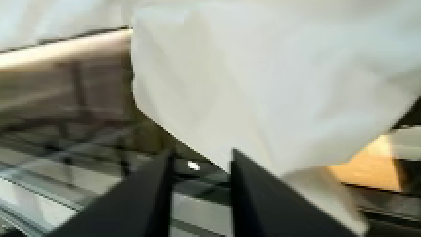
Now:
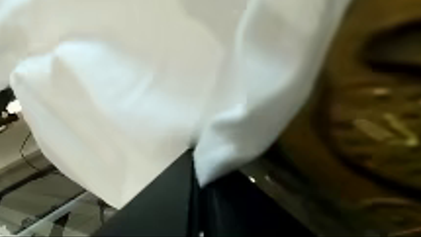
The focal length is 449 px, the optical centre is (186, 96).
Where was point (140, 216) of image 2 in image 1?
on the gripper
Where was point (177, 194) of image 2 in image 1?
on the gripper
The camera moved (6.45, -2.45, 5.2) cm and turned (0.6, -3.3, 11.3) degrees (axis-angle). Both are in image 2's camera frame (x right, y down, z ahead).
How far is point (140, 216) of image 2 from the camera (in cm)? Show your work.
In image 1: it moves with the camera, so can't triangulate
Depth ≈ 10.7 cm
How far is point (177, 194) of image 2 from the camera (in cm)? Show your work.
In image 1: it moves with the camera, so can't triangulate
Depth ≈ 12.2 cm
